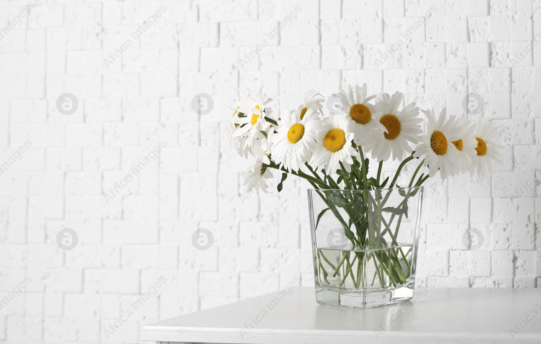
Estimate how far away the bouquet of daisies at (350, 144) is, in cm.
154.0
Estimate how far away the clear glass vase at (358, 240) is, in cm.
154.7
